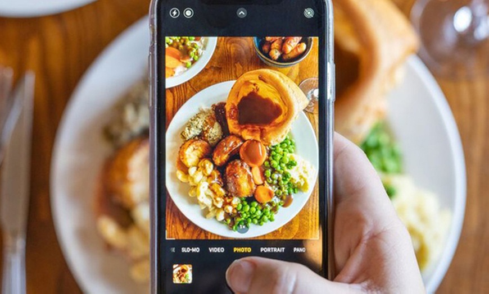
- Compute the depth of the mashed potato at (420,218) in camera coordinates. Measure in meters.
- 0.647 metres
